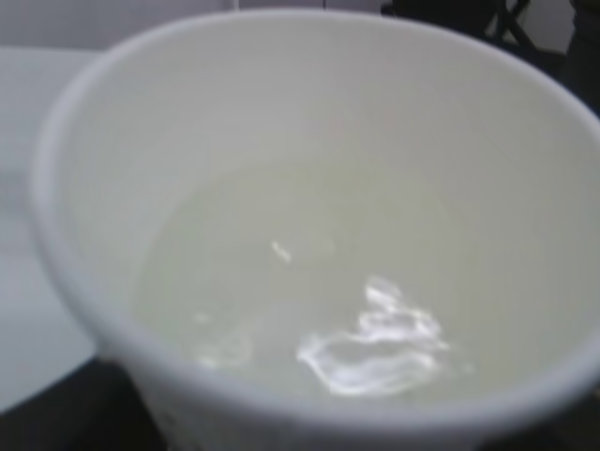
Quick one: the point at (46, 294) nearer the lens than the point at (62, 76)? Yes.
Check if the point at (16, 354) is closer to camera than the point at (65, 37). Yes.
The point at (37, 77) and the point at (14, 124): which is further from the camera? The point at (37, 77).
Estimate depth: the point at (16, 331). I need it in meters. 0.238 meters.
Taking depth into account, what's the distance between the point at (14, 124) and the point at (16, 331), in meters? 0.250 meters.
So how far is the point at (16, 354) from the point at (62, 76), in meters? 0.372 meters.
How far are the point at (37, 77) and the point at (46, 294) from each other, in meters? 0.337 meters.
